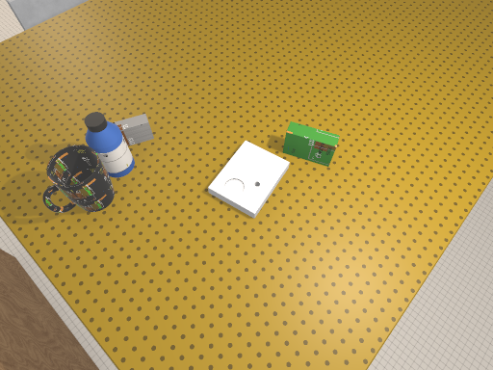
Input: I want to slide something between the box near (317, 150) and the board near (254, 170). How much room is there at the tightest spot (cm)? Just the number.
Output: 2.4
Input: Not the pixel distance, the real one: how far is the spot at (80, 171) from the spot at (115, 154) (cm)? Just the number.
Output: 7.0
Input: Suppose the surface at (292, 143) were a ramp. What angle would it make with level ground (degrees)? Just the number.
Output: 90
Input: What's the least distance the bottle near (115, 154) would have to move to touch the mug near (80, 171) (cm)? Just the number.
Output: 0.6
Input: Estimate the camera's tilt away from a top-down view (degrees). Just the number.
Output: 31
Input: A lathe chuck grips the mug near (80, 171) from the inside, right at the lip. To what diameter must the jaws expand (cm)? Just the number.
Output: 7.1
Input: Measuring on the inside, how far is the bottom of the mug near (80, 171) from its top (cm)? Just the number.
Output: 9.3
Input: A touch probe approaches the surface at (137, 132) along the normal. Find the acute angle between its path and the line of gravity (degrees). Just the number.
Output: 90
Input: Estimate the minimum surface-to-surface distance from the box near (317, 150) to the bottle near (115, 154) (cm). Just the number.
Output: 27.3
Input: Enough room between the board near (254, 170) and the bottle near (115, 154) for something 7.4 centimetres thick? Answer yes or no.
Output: Yes.
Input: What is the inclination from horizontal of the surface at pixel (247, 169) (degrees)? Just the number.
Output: 0
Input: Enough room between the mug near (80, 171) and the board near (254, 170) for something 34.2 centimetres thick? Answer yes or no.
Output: No.
